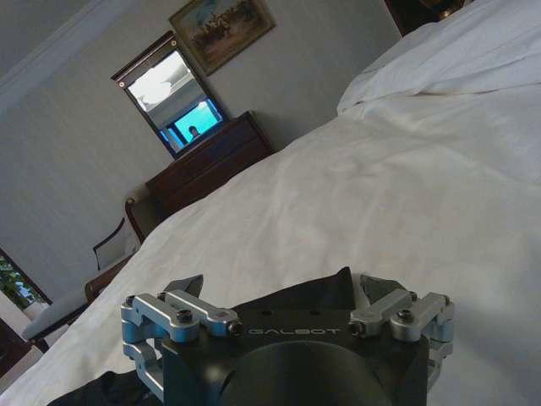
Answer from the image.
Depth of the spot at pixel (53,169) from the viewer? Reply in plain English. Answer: It's roughly 11.5 feet from the lens.
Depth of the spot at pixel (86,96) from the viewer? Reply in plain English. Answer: It's roughly 10.8 feet from the lens.
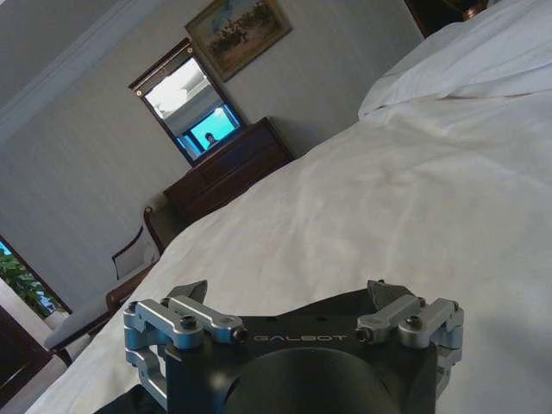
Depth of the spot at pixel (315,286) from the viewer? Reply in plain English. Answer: It's roughly 1.3 feet from the lens.
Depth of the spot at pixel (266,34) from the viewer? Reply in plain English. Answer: It's roughly 10.2 feet from the lens.
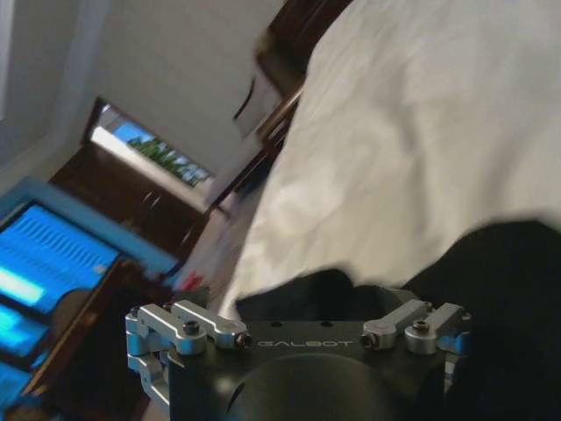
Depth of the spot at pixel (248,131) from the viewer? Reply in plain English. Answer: It's roughly 12.8 feet from the lens.
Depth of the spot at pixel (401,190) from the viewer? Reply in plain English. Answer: It's roughly 1.0 feet from the lens.
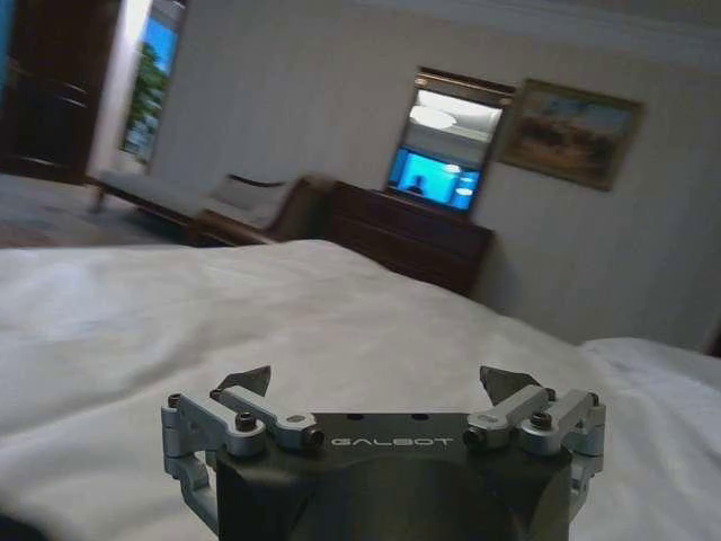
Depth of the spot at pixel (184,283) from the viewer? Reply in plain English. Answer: It's roughly 2.3 feet from the lens.
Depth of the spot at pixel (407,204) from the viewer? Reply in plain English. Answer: It's roughly 9.9 feet from the lens.
